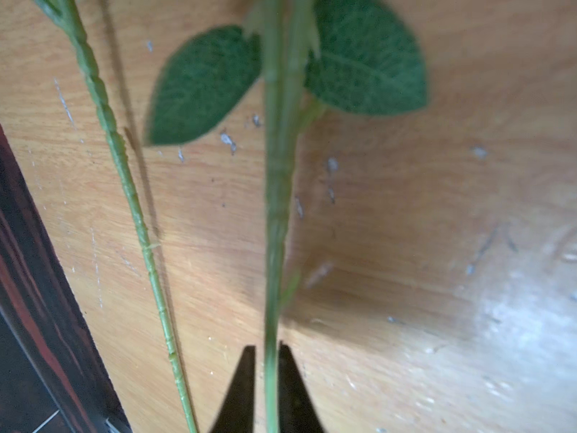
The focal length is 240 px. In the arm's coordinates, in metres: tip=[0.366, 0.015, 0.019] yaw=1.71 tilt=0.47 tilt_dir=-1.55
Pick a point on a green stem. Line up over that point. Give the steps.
Green stem: at (71, 24)
Where the gripper would land: (272, 336)
Error right in the image: about -0.080 m
Error up in the image: about 0.110 m
Image right, in the arm's axes = (cos(yaw), sin(yaw)) = (cos(1.71), sin(1.71)) = (-0.139, 0.990)
Image up, in the arm's axes = (-sin(yaw), cos(yaw)) = (-0.990, -0.139)
Move = error right * image right + error up * image up = -0.080 * (-0.139, 0.990) + 0.110 * (-0.990, -0.139) = (-0.098, -0.094) m
New position = tip + move = (0.366, 0.015) + (-0.098, -0.094) = (0.268, -0.079) m
Distance to move = sqrt((-0.098)^2 + (-0.094)^2) = 0.136 m
Already lined up (within 0.02 m)? 0.136 >= 0.02, so no
